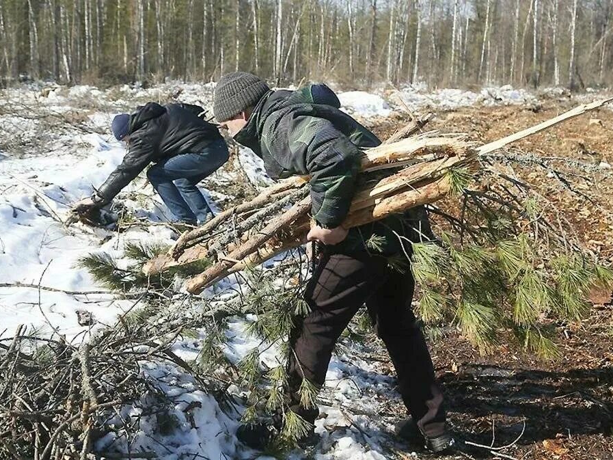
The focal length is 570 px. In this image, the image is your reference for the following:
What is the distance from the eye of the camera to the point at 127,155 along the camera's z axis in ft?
14.9

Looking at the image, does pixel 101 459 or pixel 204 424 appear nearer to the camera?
pixel 101 459

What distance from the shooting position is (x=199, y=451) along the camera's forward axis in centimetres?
229

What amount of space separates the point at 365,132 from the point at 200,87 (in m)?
15.8

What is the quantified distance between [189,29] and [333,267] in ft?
108

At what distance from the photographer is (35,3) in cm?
2858

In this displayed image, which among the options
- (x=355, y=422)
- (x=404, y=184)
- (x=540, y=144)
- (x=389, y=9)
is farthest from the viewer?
(x=389, y=9)

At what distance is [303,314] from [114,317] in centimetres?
125

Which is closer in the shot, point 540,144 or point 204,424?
point 204,424

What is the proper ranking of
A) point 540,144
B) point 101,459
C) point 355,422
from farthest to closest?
point 540,144 → point 355,422 → point 101,459

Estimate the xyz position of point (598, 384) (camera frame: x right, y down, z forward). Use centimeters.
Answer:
(168, 89, 330)

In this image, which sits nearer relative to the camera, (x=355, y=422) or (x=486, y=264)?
(x=486, y=264)

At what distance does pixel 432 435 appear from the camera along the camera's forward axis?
2552mm

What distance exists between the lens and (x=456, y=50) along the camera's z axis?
34.1 m

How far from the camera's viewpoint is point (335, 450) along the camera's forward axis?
8.31 ft

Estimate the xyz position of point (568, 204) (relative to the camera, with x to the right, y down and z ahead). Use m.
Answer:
(2.97, -0.29, 6.51)

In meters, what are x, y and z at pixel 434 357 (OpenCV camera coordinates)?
(0.81, 0.80, 3.60)

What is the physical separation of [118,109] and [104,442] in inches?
356

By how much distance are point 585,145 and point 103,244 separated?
8389mm

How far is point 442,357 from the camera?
3.59 meters

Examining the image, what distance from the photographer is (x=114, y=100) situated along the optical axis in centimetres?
1333

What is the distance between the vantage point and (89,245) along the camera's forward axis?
13.8 ft

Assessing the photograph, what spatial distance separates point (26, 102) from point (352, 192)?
33.7ft
